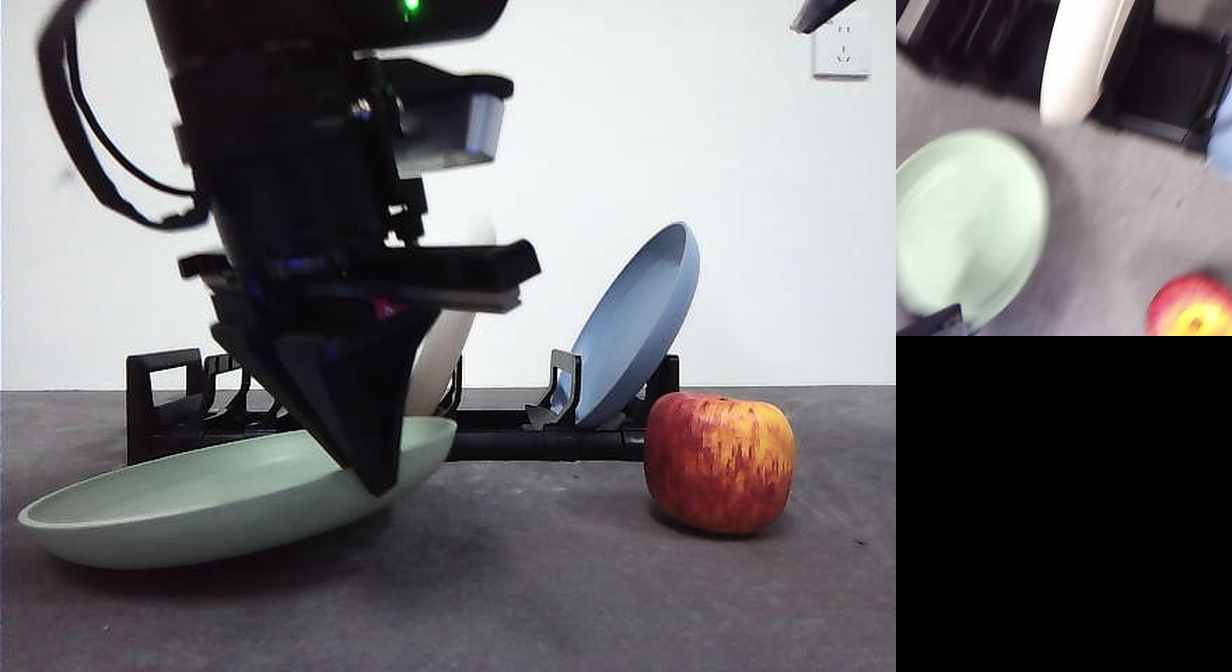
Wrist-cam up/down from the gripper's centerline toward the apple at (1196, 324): Down
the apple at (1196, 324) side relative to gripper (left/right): Right
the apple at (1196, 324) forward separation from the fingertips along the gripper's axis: 6.6 in
